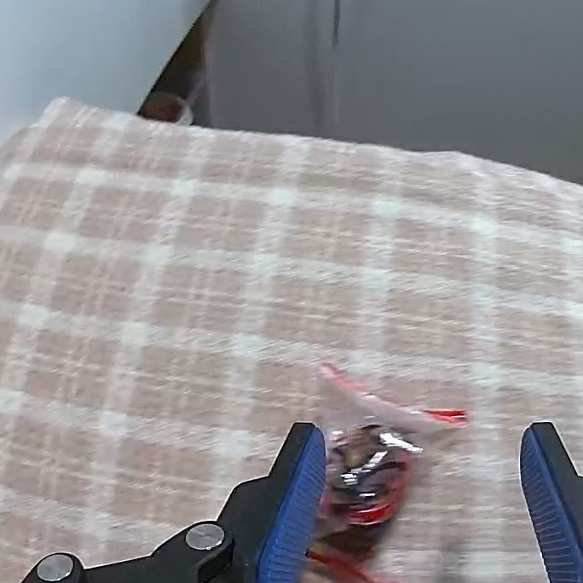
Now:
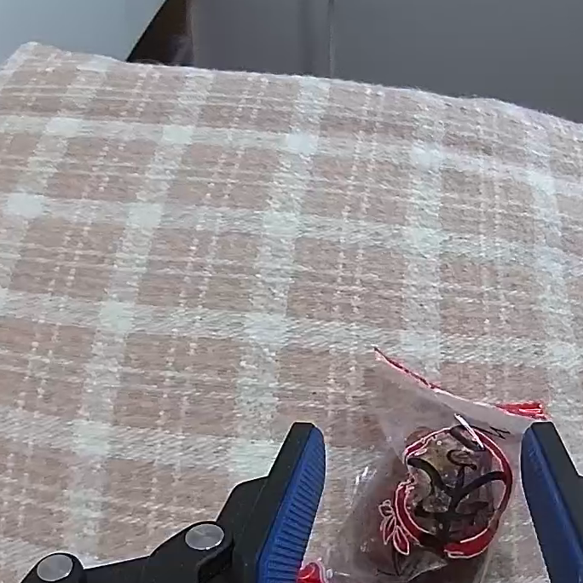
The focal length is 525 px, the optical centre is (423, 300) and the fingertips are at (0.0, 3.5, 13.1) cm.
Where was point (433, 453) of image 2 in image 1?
[351, 441]
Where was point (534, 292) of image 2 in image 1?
[467, 322]
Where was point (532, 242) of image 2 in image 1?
[469, 280]
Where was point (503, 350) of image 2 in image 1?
[435, 368]
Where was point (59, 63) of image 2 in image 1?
[86, 120]
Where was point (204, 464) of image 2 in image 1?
[196, 446]
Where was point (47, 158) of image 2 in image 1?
[78, 204]
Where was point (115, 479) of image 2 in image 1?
[128, 455]
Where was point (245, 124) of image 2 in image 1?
[239, 179]
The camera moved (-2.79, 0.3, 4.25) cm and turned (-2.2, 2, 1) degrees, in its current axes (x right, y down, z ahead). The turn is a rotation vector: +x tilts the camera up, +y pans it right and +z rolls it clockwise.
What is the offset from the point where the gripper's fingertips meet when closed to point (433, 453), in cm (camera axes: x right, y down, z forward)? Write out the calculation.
In image 1: (351, 441)
Lens distortion: small
Corrected for the turn = (351, 441) rotated by (2.2, -2, -1) degrees = (335, 422)
Shift in x = 335 - 433 = -98 px
Pixels from centre = 335 - 423 = -88 px
Depth = (focal length × move right - pixels from centre × move ahead) / shift = (525 × (-2.79) - (-88) × 4.25) / (-98) = (-1464.75 - (-374)) / (-98) = -1090.75 / (-98) = 11.1 cm
Right of the camera = (x - centre x) × depth / focal length = (433 - 423) × 11.1 / 525 = 0.2 cm
Down from the camera = (y - centre y) × depth / focal length = (453 - 300) × 11.1 / 525 = 3.2 cm
Offset = (right, down, depth) - fingertips = (0.2, 3.2, 11.1) - (0.0, 3.5, 13.1) = (0.2, -0.3, -2.0) cm
If I closed now, would that point be between the fingertips? yes
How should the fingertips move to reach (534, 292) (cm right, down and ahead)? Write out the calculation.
In image 1: (467, 322)
Lens distortion: small
Corrected for the turn = (467, 322) rotated by (2.2, -2, -1) degrees = (449, 301)
Shift in x = 449 - 534 = -85 px
Pixels from centre = 449 - 423 = 26 px
Depth = (focal length × move right - pixels from centre × move ahead) / shift = (525 × (-2.79) - 26 × 4.25) / (-85) = (-1464.75 - 110.5) / (-85) = -1575.25 / (-85) = 18.5 cm
Right of the camera = (x - centre x) × depth / focal length = (534 - 423) × 18.5 / 525 = 3.9 cm
Down from the camera = (y - centre y) × depth / focal length = (292 - 300) × 18.5 / 525 = -0.3 cm
Offset = (right, down, depth) - fingertips = (3.9, -0.3, 18.5) - (0.0, 3.5, 13.1) = (3.9, -3.8, 5.4) cm
If I closed now, would that point be between the fingertips? no
